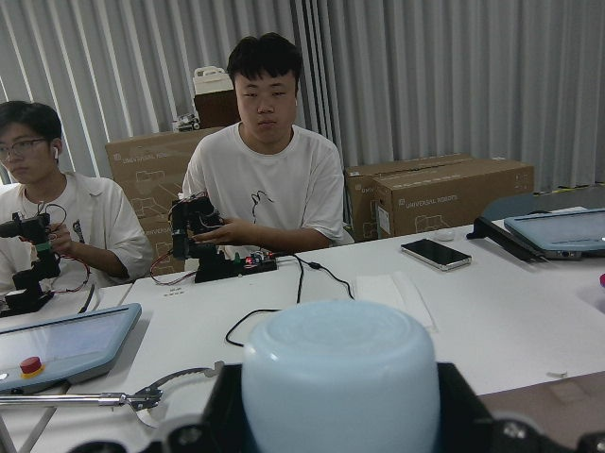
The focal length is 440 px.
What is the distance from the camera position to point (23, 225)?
3.299 feet

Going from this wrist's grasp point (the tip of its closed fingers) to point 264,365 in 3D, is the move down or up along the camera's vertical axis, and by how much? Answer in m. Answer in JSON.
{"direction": "up", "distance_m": 0.020}

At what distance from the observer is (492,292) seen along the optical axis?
818mm

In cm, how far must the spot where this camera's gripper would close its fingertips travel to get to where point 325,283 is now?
79.1

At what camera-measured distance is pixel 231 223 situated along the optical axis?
1.233 m

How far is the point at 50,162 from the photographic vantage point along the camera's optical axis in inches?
51.69

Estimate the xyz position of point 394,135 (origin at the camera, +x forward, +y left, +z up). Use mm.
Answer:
(3338, -684, 693)

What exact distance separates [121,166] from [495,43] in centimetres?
272.2

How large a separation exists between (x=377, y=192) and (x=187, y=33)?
5.393 feet

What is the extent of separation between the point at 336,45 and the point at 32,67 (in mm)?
2024

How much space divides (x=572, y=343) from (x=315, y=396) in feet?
2.240

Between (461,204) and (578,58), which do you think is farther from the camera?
(578,58)

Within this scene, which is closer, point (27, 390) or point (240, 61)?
point (27, 390)

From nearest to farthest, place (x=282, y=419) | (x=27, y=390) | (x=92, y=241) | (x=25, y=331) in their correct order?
(x=282, y=419) → (x=27, y=390) → (x=25, y=331) → (x=92, y=241)

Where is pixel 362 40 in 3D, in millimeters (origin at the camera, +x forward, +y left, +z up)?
(3089, -407, 1313)

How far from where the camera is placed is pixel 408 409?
4.46 inches

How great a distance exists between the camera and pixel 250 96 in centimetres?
120.9

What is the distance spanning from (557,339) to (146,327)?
0.720m

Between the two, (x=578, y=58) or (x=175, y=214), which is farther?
(x=578, y=58)

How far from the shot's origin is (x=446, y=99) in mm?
3281

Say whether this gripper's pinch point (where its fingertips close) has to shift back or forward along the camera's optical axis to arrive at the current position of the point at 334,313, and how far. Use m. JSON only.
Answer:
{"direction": "back", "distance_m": 0.018}

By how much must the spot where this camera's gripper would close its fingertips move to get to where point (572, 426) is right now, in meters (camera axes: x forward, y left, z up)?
(0.255, -0.243, -0.133)

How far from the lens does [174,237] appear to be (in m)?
1.090

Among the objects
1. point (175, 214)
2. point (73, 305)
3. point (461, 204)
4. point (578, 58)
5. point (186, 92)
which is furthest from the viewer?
point (578, 58)

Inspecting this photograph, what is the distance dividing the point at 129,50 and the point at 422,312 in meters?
2.844

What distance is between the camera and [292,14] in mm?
2952

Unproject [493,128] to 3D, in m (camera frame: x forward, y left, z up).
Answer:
(3.388, -1.460, 0.755)
